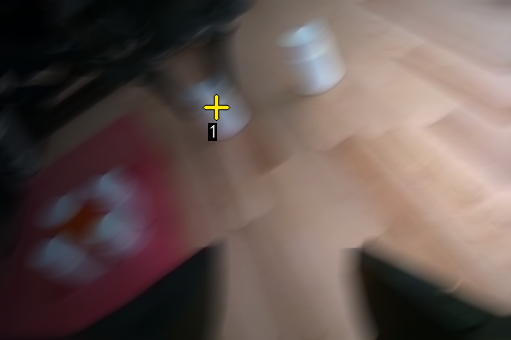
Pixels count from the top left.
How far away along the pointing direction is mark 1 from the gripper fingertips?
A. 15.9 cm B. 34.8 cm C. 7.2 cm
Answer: B
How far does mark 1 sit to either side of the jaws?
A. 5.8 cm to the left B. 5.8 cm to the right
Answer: A
